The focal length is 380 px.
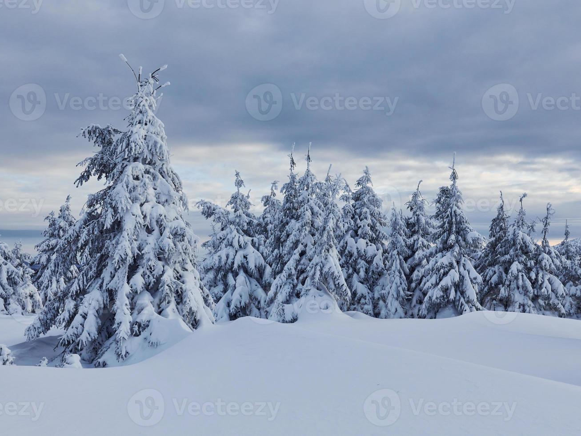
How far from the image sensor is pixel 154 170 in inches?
548

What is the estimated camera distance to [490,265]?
30639 mm

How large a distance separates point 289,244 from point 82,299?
12.4 m

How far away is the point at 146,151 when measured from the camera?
13467 millimetres

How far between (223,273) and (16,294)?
2240 cm

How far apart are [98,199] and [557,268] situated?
34171 millimetres

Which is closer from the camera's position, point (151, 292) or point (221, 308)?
point (151, 292)

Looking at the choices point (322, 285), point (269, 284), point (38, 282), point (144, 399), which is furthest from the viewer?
point (38, 282)

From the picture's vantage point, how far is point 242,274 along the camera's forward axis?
24959 mm

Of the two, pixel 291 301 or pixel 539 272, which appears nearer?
pixel 291 301

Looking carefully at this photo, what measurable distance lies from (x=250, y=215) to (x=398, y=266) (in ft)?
36.7

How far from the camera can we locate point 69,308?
1270 centimetres

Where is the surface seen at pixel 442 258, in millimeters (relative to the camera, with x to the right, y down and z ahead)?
(9773, 2618, 23997)

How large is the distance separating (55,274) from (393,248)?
2110cm

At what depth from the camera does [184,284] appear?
1361cm

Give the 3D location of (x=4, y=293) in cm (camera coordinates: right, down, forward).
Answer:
(-2438, 644, 3231)

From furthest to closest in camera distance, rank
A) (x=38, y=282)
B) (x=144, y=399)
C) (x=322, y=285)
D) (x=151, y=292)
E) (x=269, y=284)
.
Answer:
(x=38, y=282), (x=269, y=284), (x=322, y=285), (x=151, y=292), (x=144, y=399)

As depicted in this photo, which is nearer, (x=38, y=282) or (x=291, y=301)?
(x=291, y=301)

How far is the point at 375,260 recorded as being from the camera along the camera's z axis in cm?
2691

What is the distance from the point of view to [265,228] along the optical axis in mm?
29993

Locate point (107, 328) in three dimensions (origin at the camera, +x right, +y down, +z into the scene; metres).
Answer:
(-6.45, 3.89, 13.29)

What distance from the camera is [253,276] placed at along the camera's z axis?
2608 cm

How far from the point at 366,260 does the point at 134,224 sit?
60.3 ft
